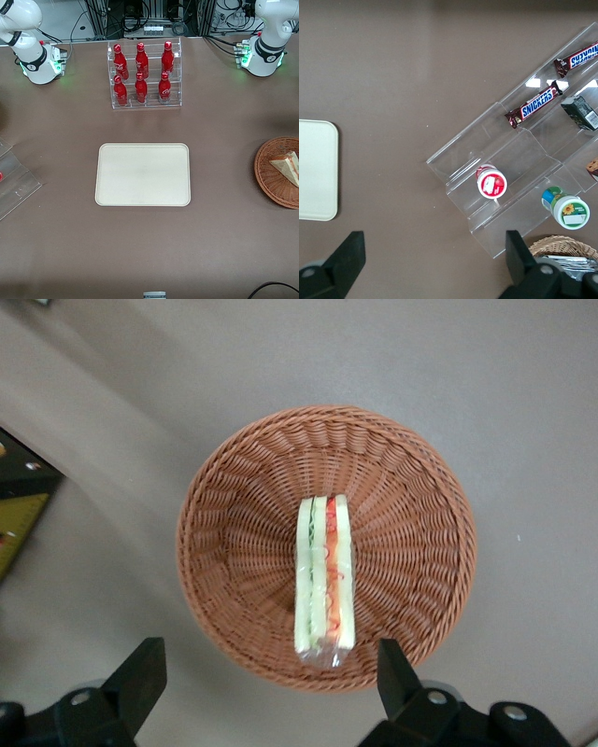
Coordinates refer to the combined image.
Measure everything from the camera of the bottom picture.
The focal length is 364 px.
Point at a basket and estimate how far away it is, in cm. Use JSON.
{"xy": [233, 542], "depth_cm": 40.7}
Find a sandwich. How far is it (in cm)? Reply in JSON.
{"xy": [325, 579], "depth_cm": 32.0}
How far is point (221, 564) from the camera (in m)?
0.41
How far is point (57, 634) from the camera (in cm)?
46.4
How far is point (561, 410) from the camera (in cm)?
35.8
